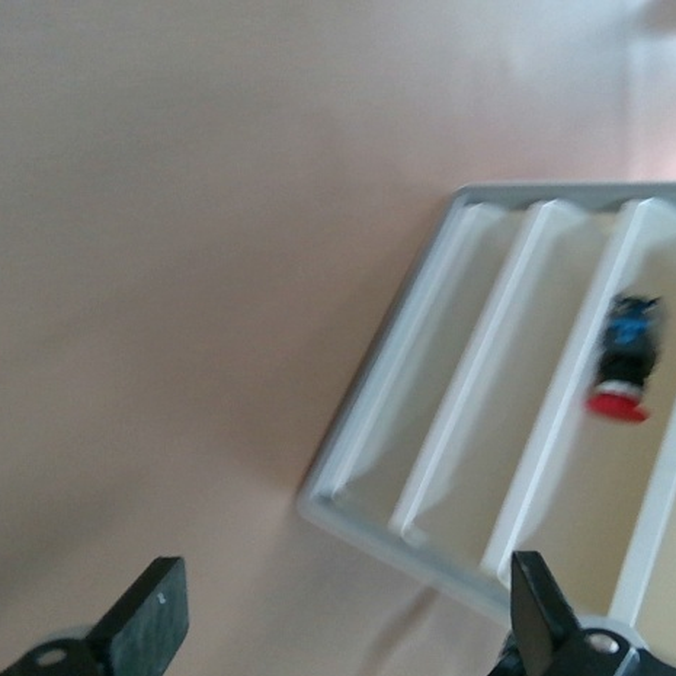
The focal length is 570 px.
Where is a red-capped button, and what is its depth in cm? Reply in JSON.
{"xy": [622, 364], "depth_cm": 34.9}
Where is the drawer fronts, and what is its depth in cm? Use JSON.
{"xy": [497, 378], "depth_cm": 37.9}
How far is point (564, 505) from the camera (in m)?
0.323
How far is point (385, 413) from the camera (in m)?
0.400
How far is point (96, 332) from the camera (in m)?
0.272
